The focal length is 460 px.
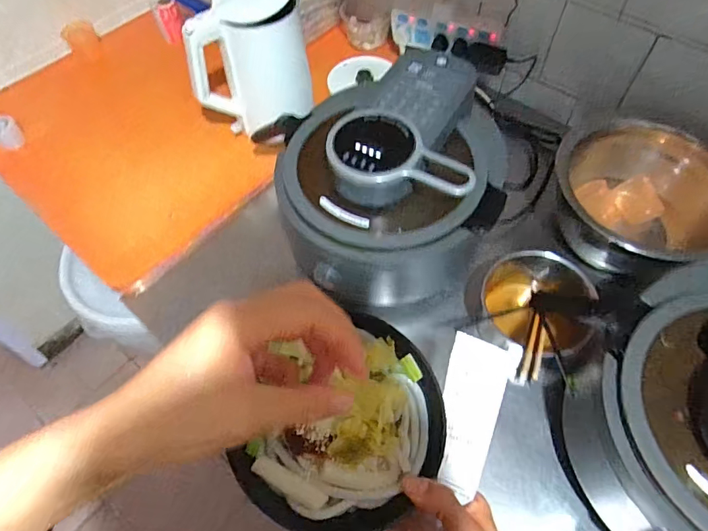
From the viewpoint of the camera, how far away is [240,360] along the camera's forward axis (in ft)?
0.733

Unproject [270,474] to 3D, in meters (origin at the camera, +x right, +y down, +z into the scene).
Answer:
(-0.062, 0.155, 0.339)

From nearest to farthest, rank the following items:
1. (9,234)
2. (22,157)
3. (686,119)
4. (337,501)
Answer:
(337,501), (686,119), (22,157), (9,234)

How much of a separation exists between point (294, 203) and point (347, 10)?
64.8cm

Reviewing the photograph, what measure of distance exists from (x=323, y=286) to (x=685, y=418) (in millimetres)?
432

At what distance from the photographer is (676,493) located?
1.402ft

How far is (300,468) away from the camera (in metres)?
0.344

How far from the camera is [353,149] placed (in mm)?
569

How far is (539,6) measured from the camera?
0.825 meters

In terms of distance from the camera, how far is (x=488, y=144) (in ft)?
2.140

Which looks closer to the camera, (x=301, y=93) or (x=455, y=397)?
(x=455, y=397)

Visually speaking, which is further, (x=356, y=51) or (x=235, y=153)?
(x=356, y=51)

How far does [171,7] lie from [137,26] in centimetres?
16.7

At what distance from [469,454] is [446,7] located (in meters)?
0.818

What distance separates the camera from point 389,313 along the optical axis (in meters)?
0.762

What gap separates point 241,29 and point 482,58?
0.460 meters

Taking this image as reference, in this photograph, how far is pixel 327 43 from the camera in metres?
1.058

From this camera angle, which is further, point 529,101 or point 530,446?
point 529,101

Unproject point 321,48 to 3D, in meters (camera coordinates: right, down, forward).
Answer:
(-0.075, -0.499, 1.053)

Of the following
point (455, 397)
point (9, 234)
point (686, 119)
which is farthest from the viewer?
point (9, 234)

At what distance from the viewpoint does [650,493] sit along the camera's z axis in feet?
1.440

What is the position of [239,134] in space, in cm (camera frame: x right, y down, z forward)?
(-22.3, -25.6, 89.5)

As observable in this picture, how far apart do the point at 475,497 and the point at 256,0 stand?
72.1 cm
